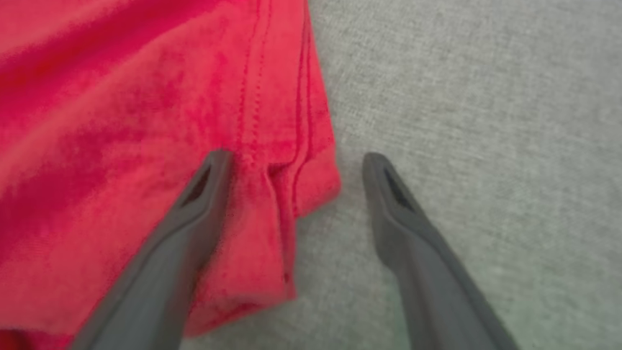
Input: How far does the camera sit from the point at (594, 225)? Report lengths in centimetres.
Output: I'd estimate 10.7 centimetres.
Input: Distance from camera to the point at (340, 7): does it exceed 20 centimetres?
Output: no
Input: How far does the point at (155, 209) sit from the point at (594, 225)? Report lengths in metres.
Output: Around 0.133 metres.
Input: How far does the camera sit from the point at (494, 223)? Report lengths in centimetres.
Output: Somewhere near 10.8 centimetres.
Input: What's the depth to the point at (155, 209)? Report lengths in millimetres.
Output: Roughly 107 millimetres from the viewpoint.
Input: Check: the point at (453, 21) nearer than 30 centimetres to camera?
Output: yes
